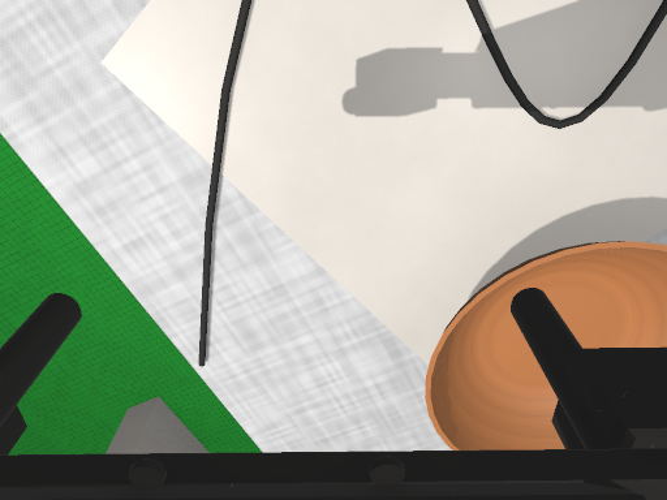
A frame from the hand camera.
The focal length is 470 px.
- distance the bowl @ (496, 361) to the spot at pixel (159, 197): 21.8 centimeters
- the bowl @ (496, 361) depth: 28.9 centimeters
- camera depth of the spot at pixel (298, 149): 23.1 centimeters
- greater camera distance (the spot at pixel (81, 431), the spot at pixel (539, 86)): the spot at pixel (81, 431)
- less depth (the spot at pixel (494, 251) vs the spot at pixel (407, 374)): the spot at pixel (494, 251)
